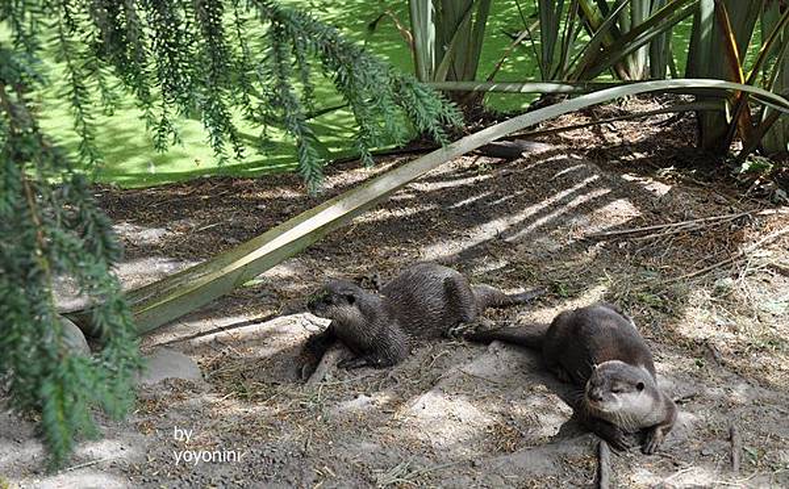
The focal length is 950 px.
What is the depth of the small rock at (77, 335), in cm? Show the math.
Endpoints: (61, 316), (86, 355)
Actual span ≈ 15.2 cm
Span in pixels = √((86 - 61)² + (355 - 316)²) = 46 px
Distance from the camera = focal length · actual span / span in pixels = 950 · 15.2 / 46 = 313.9 cm
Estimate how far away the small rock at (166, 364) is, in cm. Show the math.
Endpoints: (139, 379), (201, 374)
Actual span ≈ 23.2 cm
Span in pixels = √((201 - 139)² + (379 - 374)²) = 62 px
Distance from the camera = focal length · actual span / span in pixels = 950 · 23.2 / 62 = 355.5 cm
